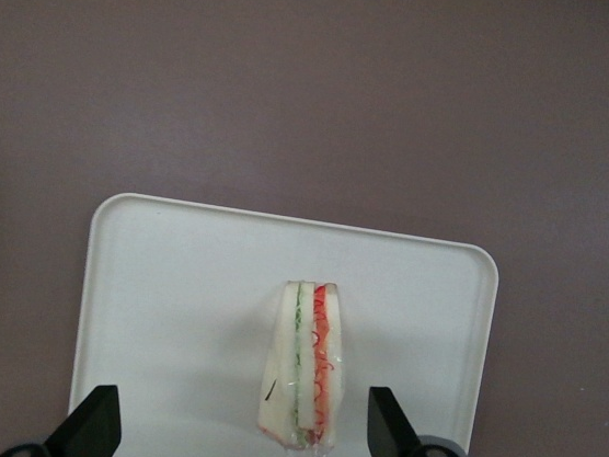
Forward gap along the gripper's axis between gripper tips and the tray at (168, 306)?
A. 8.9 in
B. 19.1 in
A.

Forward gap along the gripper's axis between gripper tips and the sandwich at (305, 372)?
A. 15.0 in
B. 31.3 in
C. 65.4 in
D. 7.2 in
D.

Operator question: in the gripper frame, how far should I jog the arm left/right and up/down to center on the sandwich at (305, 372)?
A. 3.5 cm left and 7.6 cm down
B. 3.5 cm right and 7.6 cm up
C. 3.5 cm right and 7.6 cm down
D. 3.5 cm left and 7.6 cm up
C.

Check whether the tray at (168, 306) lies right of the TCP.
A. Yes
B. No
B.

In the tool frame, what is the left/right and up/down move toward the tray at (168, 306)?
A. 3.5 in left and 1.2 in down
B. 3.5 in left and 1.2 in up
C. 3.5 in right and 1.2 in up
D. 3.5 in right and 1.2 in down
A.

